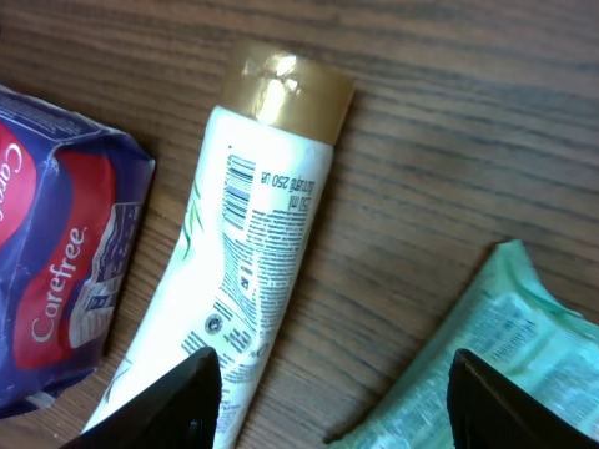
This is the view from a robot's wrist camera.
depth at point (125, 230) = 19.7 centimetres
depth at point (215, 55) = 19.4 centimetres
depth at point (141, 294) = 21.7 centimetres
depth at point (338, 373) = 18.8 centimetres
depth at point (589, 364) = 13.2 centimetres
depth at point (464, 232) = 16.5 centimetres
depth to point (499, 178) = 15.9 centimetres
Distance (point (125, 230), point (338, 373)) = 12.1 centimetres
